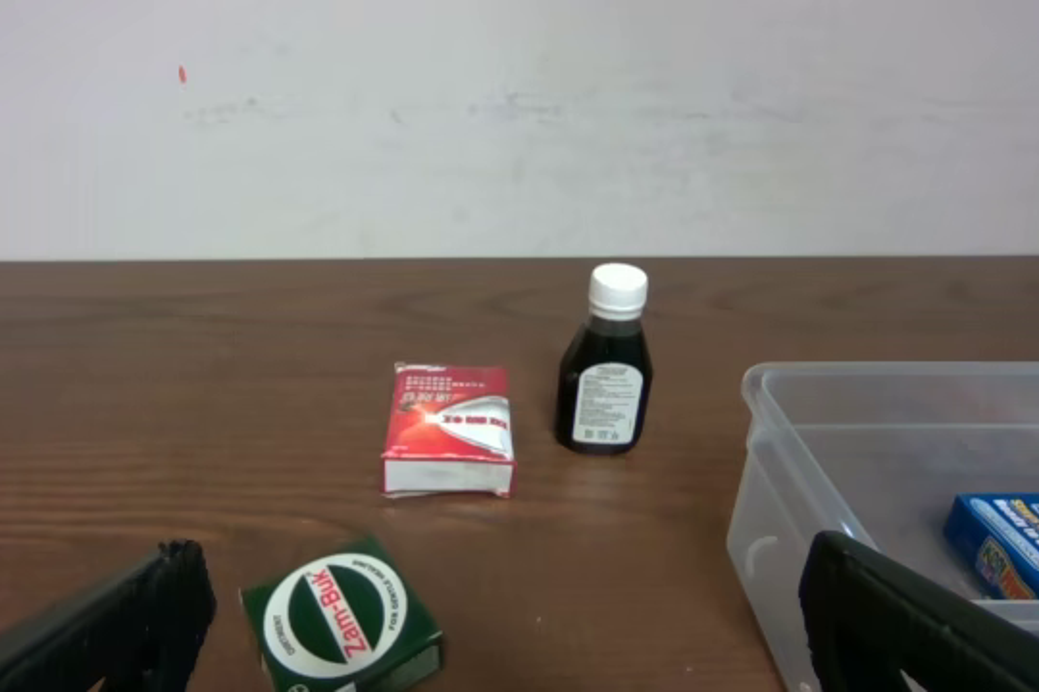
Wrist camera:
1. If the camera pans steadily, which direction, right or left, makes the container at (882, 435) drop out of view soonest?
left
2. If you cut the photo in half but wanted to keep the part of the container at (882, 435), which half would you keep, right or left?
right
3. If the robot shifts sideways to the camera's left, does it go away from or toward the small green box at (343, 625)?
toward
